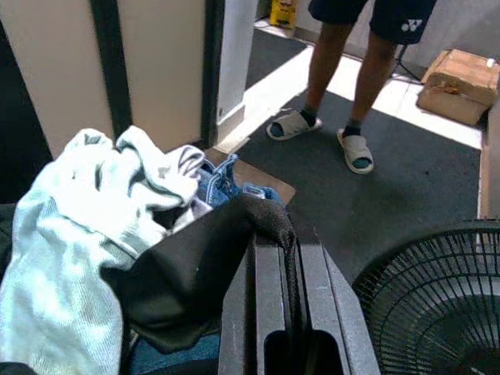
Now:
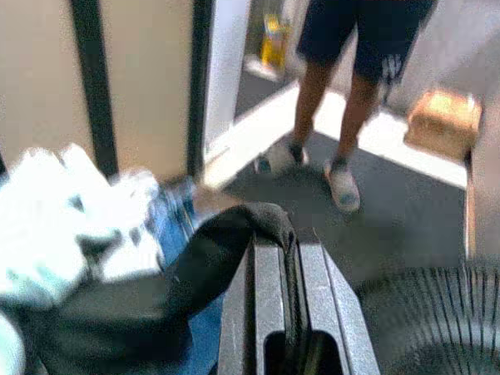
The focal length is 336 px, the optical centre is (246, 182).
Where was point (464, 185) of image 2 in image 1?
[479, 145]
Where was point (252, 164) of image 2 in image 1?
[264, 127]
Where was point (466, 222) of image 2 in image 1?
[479, 184]
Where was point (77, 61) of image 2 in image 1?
[92, 25]
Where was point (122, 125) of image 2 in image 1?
[138, 91]
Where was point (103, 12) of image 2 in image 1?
out of view
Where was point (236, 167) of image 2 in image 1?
[249, 131]
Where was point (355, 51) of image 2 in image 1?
[373, 7]
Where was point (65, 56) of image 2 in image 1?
[80, 21]
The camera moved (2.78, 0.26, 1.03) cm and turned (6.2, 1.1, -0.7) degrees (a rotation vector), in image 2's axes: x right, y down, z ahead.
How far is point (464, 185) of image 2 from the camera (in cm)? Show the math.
In image 1: (479, 145)
Lens distortion: small
Corrected for the turn = (479, 145) rotated by (-6.2, -1.1, 0.7) degrees = (469, 185)
Disparity in x = 469 - 464 = 5 px, too small to triangulate
Depth: about 150.3 cm
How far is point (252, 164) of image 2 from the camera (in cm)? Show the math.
In image 1: (264, 127)
Lens distortion: small
Corrected for the turn = (264, 127) rotated by (-6.2, -1.1, 0.7) degrees = (258, 164)
Disparity in x = 258 - 252 = 6 px, too small to triangulate
Depth: about 138.1 cm
